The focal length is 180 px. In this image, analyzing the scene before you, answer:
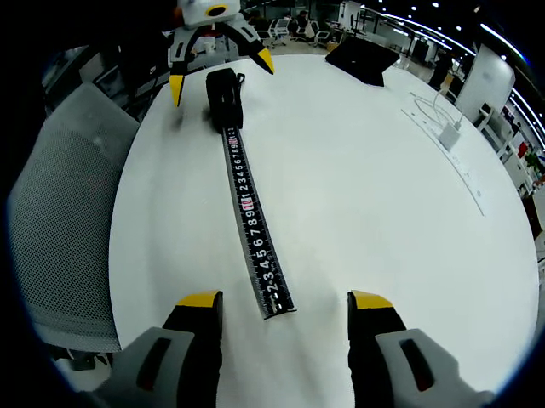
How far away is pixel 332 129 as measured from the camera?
24.2cm

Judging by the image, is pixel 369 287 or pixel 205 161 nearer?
pixel 369 287

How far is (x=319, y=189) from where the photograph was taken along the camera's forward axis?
0.623 ft

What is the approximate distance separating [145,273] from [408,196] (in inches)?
12.57

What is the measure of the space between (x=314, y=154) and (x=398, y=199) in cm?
11.8

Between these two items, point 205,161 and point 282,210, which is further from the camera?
point 205,161

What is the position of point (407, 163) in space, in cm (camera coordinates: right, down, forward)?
(19.1, -6.7, 21.6)

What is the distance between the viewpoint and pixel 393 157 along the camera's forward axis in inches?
8.65

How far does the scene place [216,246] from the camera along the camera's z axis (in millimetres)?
161

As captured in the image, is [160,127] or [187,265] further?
[160,127]

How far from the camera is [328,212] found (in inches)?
6.99

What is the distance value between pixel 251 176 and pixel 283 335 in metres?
0.15

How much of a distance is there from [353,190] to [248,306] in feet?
0.52

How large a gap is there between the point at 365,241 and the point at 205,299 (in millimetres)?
148

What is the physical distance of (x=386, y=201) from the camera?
18.4 cm

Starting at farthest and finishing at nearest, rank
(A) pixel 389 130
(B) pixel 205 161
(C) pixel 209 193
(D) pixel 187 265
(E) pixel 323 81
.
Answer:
1. (E) pixel 323 81
2. (A) pixel 389 130
3. (B) pixel 205 161
4. (C) pixel 209 193
5. (D) pixel 187 265

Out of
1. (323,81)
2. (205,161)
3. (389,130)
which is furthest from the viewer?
(323,81)

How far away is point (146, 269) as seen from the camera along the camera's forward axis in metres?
0.15

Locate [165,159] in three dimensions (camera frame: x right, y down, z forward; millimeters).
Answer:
(-167, -72, 220)

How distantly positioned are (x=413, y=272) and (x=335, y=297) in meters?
0.09

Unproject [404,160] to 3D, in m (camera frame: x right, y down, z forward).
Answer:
(0.189, -0.073, 0.219)

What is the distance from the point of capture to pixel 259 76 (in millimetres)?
354

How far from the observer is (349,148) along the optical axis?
22.4 centimetres
